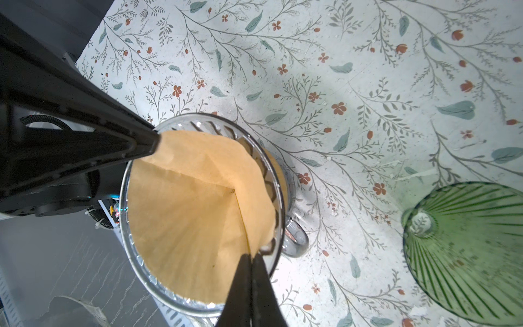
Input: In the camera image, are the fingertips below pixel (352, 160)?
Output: yes
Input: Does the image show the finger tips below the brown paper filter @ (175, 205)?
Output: yes
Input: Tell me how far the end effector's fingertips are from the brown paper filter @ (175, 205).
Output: 72 millimetres
